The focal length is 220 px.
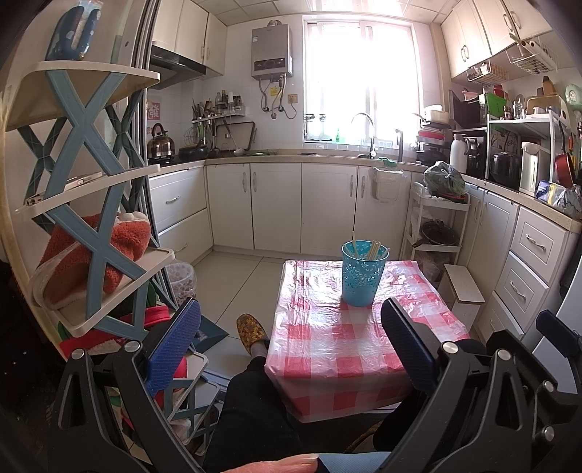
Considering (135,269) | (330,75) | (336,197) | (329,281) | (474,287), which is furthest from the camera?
(330,75)

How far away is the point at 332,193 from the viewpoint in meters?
1.440

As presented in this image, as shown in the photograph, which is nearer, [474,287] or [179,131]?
[474,287]

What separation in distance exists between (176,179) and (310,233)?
0.983 meters

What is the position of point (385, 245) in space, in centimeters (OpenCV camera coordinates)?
(67.8, 6.3, 148.5)

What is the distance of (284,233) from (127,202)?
1.301 m

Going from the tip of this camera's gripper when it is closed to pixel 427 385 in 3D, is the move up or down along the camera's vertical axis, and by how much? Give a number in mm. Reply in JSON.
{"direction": "down", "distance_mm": 21}

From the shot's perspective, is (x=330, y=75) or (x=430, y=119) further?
(x=330, y=75)

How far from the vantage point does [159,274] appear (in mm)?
576

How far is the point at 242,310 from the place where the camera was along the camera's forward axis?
3.924 ft

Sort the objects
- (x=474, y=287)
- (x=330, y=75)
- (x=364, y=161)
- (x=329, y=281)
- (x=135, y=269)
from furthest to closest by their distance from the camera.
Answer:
(x=330, y=75)
(x=364, y=161)
(x=474, y=287)
(x=329, y=281)
(x=135, y=269)

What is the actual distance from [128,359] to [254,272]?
1.529 metres

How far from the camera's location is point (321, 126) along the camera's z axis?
5.966ft

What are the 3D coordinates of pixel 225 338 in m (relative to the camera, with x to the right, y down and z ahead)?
(-0.312, 0.498, 0.979)

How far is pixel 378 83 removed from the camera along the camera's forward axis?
1.547 meters

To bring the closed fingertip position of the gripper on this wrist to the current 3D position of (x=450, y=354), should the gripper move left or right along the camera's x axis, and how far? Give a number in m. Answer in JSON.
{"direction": "right", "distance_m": 0.060}

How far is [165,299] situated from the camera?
0.453m

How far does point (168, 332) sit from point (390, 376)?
0.473m

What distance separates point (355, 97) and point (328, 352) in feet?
6.496

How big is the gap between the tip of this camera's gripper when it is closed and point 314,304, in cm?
50.9

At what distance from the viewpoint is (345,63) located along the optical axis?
5.055ft

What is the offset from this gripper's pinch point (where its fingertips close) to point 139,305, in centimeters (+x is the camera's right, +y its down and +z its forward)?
(-24.2, 7.6, 15.9)

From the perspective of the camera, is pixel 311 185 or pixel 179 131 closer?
pixel 311 185

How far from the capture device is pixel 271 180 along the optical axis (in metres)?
1.498

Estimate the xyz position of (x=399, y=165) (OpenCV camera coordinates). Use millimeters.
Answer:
(706, -455, 1259)

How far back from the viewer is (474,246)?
982mm

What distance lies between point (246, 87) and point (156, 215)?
144.9 cm
